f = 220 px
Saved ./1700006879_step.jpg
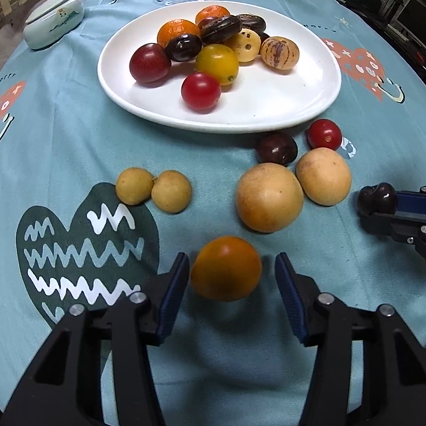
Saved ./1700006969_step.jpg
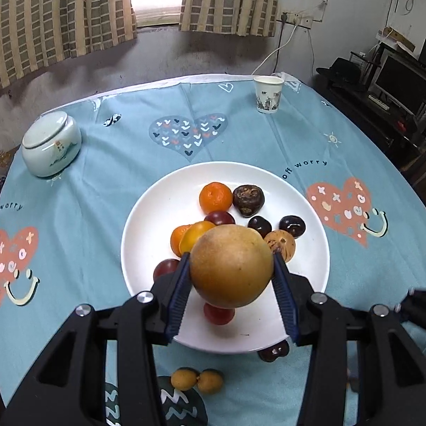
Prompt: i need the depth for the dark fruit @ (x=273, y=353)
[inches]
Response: 7in

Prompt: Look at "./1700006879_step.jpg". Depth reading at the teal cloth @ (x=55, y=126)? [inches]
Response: 6in

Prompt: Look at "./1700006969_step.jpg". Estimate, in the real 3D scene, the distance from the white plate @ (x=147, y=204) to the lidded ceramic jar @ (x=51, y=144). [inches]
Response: 9in

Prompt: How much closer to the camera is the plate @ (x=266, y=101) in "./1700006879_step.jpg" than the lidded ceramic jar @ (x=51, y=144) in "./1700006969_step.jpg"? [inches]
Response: 3in

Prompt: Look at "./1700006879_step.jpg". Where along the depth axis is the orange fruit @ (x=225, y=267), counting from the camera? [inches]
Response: 4in

